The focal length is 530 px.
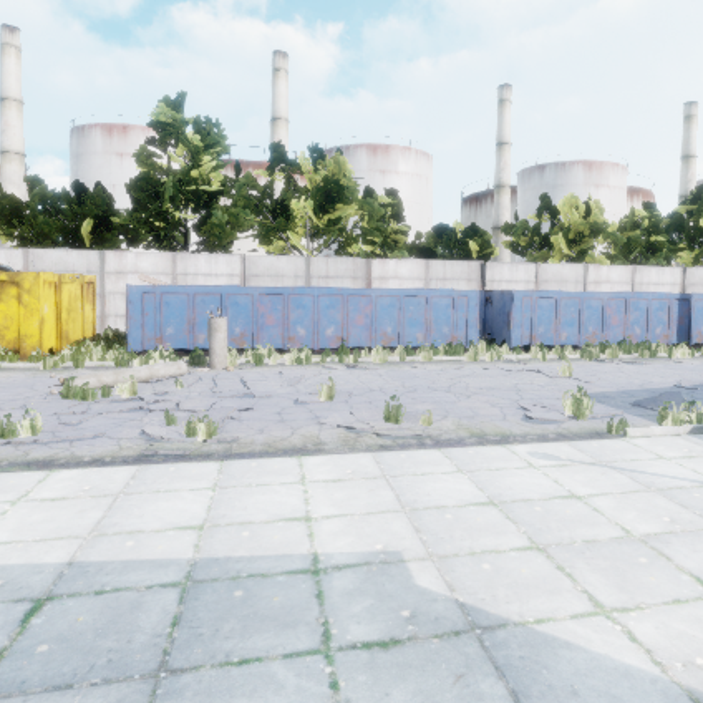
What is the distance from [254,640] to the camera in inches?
146

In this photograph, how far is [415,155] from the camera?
180 feet

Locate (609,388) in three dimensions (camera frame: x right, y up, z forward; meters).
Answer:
(6.20, -0.87, 12.30)

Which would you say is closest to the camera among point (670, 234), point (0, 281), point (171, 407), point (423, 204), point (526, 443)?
point (526, 443)

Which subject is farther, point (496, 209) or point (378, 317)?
point (496, 209)

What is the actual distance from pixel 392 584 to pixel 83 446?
5.59 meters

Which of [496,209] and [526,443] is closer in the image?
[526,443]

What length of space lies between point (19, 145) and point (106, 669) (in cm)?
5872

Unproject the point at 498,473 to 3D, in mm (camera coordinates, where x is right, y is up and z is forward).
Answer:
(1886, -1528, 6730)

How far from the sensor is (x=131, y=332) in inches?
685

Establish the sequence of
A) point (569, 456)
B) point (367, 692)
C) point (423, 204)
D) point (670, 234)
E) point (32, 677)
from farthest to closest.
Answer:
point (423, 204) → point (670, 234) → point (569, 456) → point (32, 677) → point (367, 692)

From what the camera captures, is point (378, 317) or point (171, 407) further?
point (378, 317)

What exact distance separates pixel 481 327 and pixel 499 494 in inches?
652

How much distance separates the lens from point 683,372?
14806mm

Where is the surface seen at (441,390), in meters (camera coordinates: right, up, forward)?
(2.11, -0.86, 12.13)

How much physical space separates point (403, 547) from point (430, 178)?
188 ft

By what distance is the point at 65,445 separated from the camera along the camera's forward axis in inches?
321

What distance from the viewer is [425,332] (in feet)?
61.5

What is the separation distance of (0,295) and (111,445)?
11233 millimetres

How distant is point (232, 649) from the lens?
11.9ft

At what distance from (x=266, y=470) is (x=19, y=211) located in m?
26.9

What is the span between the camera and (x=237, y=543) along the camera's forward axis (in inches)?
199

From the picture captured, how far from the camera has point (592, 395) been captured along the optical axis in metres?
11.5
